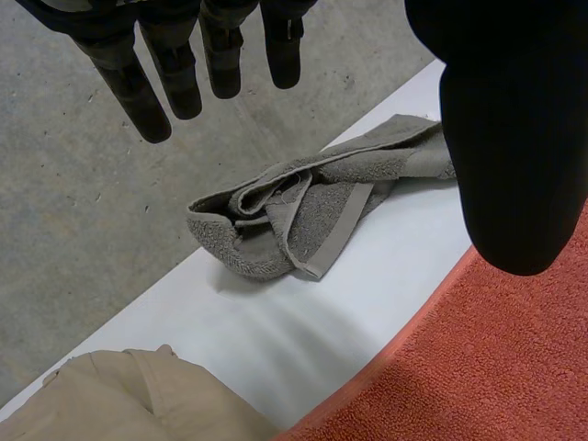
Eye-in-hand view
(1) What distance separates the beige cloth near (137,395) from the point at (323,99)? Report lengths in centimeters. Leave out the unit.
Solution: 55.0
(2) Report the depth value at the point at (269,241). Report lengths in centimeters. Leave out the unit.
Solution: 37.9
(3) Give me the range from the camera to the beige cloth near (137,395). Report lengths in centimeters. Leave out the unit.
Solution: 24.5
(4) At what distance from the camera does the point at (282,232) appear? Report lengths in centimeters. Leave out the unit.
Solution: 35.2
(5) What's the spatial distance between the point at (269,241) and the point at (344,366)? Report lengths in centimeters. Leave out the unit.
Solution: 16.4
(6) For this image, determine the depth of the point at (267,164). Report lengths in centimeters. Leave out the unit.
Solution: 61.5
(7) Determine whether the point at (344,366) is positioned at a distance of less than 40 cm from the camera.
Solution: Yes.
